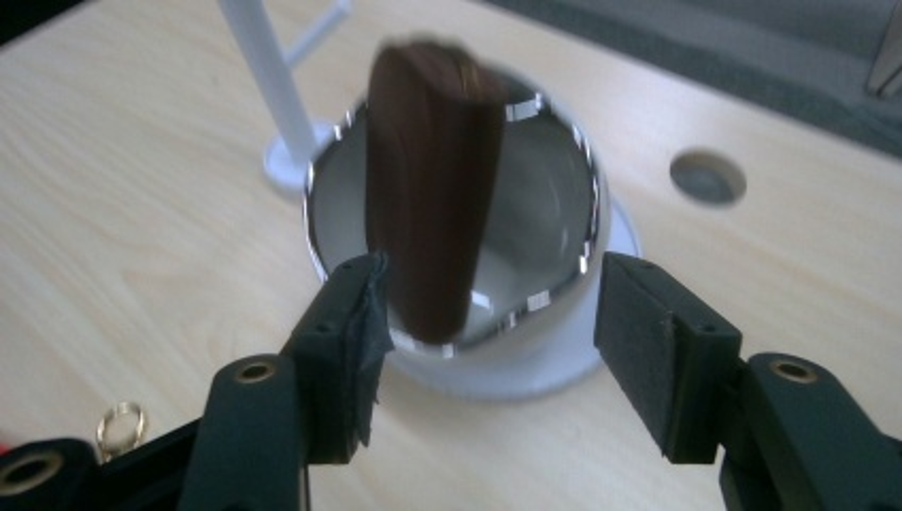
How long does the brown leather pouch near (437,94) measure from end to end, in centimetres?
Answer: Approximately 10.5 centimetres.
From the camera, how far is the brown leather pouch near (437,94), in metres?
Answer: Approximately 0.137 metres.
